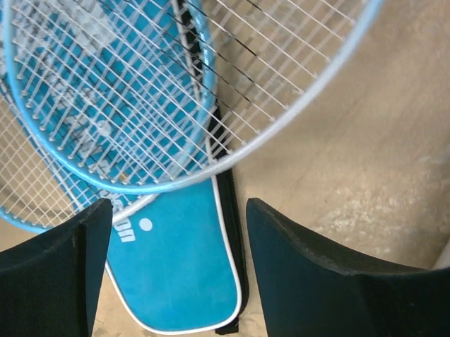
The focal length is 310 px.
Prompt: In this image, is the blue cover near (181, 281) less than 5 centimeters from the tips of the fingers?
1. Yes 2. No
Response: 2. No

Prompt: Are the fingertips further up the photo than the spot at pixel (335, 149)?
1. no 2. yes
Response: 1. no

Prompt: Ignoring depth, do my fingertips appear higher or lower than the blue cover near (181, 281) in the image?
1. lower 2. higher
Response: 2. higher

